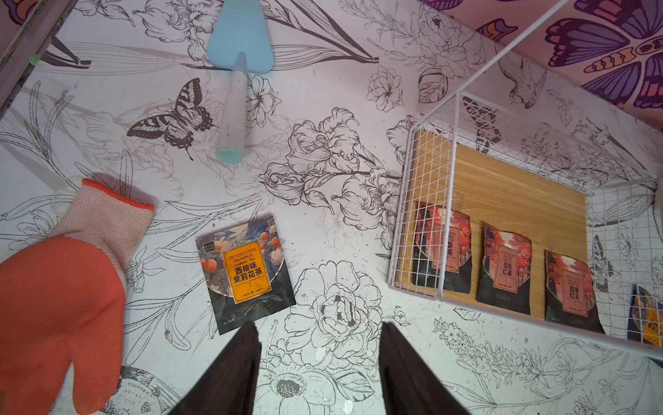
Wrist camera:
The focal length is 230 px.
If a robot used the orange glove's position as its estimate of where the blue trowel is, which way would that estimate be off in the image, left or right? left
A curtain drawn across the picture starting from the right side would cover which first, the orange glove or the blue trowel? the blue trowel
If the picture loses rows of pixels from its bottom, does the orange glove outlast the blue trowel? no
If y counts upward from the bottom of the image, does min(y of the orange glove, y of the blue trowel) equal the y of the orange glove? yes
